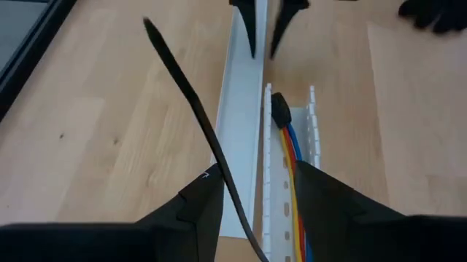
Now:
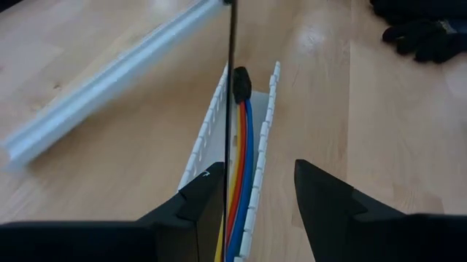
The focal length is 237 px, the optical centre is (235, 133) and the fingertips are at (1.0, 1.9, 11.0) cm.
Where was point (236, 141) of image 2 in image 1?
[286, 163]
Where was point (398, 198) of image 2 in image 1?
[432, 189]
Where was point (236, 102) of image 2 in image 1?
[278, 127]
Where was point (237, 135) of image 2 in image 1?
[286, 157]
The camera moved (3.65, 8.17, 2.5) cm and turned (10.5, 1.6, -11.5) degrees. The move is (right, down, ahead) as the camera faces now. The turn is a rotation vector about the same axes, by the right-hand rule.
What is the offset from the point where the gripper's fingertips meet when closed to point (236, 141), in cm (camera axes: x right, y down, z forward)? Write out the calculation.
Match in image 1: (286, 163)
Lens distortion: small
Without the rotation = (286, 163) rotated by (-10.5, -1.6, 11.5) degrees = (270, 218)
Shift in y = 218 − 141 = 77 px
Pixels from centre = 218 − 133 = 85 px
Depth = (focal length × move down − pixels from centre × move ahead) / shift = (237 × 8.17 − 85 × 2.5) / 77 = (1936.29 − 212.5) / 77 = 1723.79 / 77 = 22.4 cm
Right of the camera = (x − centre x) × depth / focal length = (236 − 235) × 22.4 / 237 = 0.1 cm
Down from the camera = (y − centre y) × depth / focal length = (141 − 133) × 22.4 / 237 = 0.8 cm
From the fingertips = (right, down, depth) − fingertips = (0.1, 0.8, 22.4) − (1.0, 1.9, 11.0) = (-0.9, -1.1, 11.4) cm
If I closed now, would that point be between the fingertips? no
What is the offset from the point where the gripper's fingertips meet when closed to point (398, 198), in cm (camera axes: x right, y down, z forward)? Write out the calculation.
Match in image 1: (432, 189)
Lens distortion: small
Without the rotation = (432, 189) rotated by (-10.5, -1.6, 11.5) degrees = (416, 276)
Shift in y = 276 − 198 = 78 px
Pixels from centre = 276 − 133 = 143 px
Depth = (focal length × move down − pixels from centre × move ahead) / shift = (237 × 8.17 − 143 × 2.5) / 78 = (1936.29 − 357.5) / 78 = 1578.79 / 78 = 20.2 cm
Right of the camera ≈ 14.0 cm
Down from the camera ≈ 5.7 cm
From the fingertips = (right, down, depth) − fingertips = (14.0, 5.7, 20.2) − (1.0, 1.9, 11.0) = (13.0, 3.8, 9.2) cm
If I closed now, would that point be between the fingertips? no
